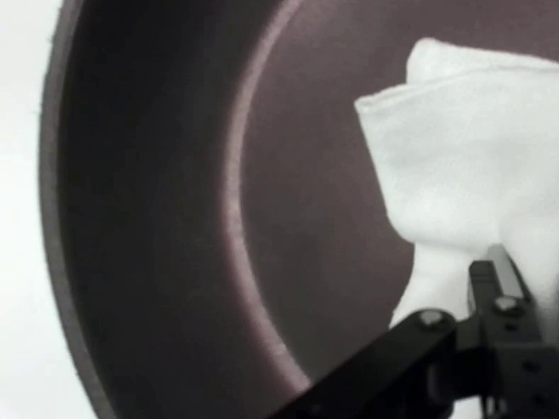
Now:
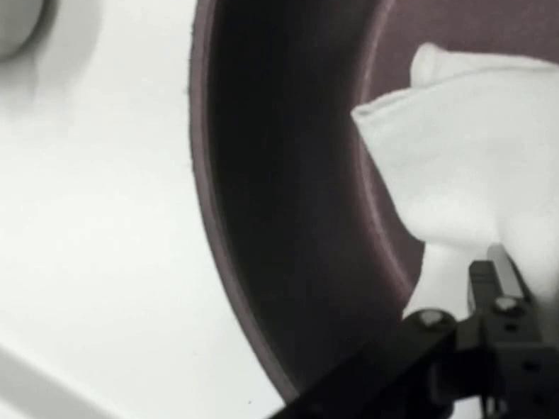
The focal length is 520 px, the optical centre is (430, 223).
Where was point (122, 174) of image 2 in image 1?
[5, 112]
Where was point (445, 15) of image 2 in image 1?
[344, 31]
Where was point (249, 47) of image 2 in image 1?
[123, 8]
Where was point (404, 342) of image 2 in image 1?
on the gripper
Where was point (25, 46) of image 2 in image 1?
out of view
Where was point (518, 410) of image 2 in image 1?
on the gripper
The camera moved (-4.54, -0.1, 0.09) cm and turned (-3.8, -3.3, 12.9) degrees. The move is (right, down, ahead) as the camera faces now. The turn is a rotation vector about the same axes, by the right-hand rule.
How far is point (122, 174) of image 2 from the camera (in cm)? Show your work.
Same point in image 1: (5, 112)
Lens distortion: small
Without the rotation = (5, 112) rotated by (3.8, 3.3, -12.9) degrees = (32, 173)
Parallax in x = 32 - 122 = -90 px
Pixels from centre = 32 - 430 = -398 px
Depth = (focal length * move right - pixels from centre * move ahead) / parallax = (520 * (-4.54) - (-398) * 0.09) / (-90) = (-2360.8 - (-35.82)) / (-90) = -2324.98 / (-90) = 25.8 cm
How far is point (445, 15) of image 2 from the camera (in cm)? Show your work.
Same point in image 1: (344, 31)
Lens distortion: small
Without the rotation = (344, 31) rotated by (3.8, 3.3, -12.9) degrees = (327, 15)
Parallax in x = 327 - 445 = -118 px
Pixels from centre = 327 - 430 = -103 px
Depth = (focal length * move right - pixels from centre * move ahead) / parallax = (520 * (-4.54) - (-103) * 0.09) / (-118) = (-2360.8 - (-9.27)) / (-118) = -2351.53 / (-118) = 19.9 cm
